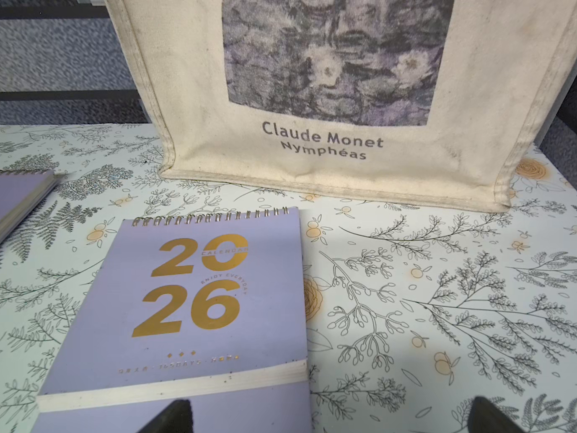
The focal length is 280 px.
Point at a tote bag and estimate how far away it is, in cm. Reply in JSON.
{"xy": [381, 100], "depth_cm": 22.0}
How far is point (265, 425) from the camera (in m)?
0.153
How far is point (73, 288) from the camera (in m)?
0.216
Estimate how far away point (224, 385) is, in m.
0.167
